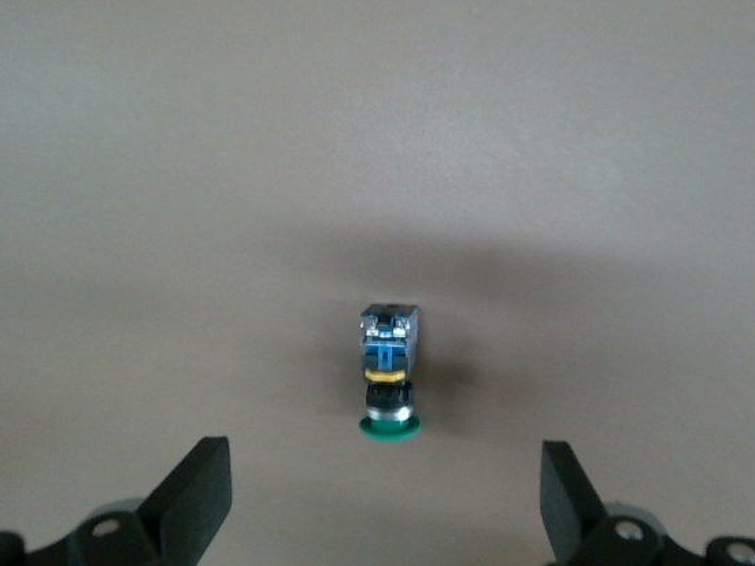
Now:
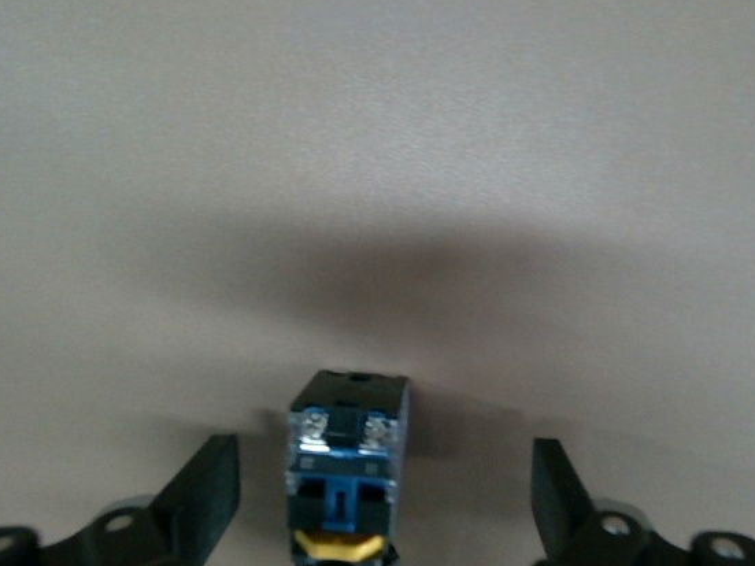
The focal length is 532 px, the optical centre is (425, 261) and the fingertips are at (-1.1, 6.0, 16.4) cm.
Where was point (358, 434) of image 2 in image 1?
[392, 326]
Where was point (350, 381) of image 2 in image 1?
[387, 307]
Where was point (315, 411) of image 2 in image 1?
[372, 317]
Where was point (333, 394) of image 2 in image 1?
[379, 311]
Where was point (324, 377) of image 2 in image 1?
[374, 306]
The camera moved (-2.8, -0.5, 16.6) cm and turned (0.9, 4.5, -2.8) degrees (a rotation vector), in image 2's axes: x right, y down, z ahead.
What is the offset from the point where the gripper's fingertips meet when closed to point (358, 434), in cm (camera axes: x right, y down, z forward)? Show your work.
Same point in image 1: (392, 326)
Lens distortion: small
Corrected for the turn = (392, 326) rotated by (-0.9, -4.5, 2.8) degrees = (346, 332)
Parallax in y = 332 − 434 = -102 px
Pixels from centre = 332 − 261 = 71 px
Depth = (focal length × move down − pixels from centre × move ahead) / parallax = (532 × (-0.5) − 71 × 16.6) / (-102) = (-266 − 1178.6) / (-102) = -1444.6 / (-102) = 14.2 cm
Right of the camera = (x − centre x) × depth / focal length = (358 − 425) × 14.2 / 532 = -1.8 cm
Down from the camera = (y − centre y) × depth / focal length = (434 − 261) × 14.2 / 532 = 4.6 cm
From the fingertips = (right, down, depth) − fingertips = (-1.8, 4.6, 14.2) − (-1.1, 6.0, 16.4) = (-0.7, -1.4, -2.2) cm
Between the fingers? maybe
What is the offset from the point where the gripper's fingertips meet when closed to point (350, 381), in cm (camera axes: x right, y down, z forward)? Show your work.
Same point in image 1: (387, 307)
Lens distortion: small
Corrected for the turn = (387, 307) rotated by (-0.9, -4.5, 2.8) degrees = (342, 313)
Parallax in y = 313 − 381 = -68 px
Pixels from centre = 313 − 261 = 52 px
Depth = (focal length × move down − pixels from centre × move ahead) / parallax = (532 × (-0.5) − 52 × 16.6) / (-68) = (-266 − 863.2) / (-68) = -1129.2 / (-68) = 16.6 cm
Right of the camera = (x − centre x) × depth / focal length = (350 − 425) × 16.6 / 532 = -2.3 cm
Down from the camera = (y − centre y) × depth / focal length = (381 − 261) × 16.6 / 532 = 3.7 cm
From the fingertips = (right, down, depth) − fingertips = (-2.3, 3.7, 16.6) − (-1.1, 6.0, 16.4) = (-1.2, -2.3, 0.2) cm
Between the fingers? no
